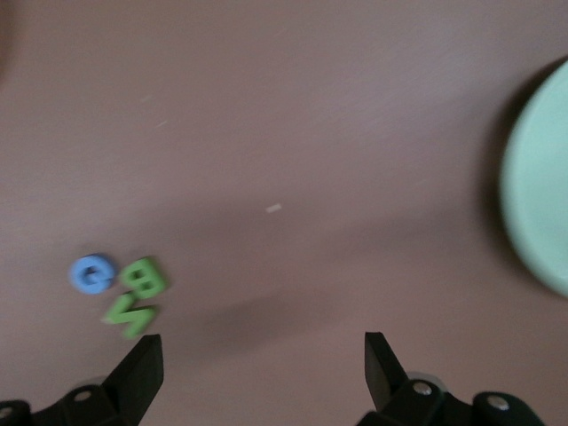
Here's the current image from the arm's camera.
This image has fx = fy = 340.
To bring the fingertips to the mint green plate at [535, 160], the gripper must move twenty centimetres right, nine centimetres up and ten centimetres forward.
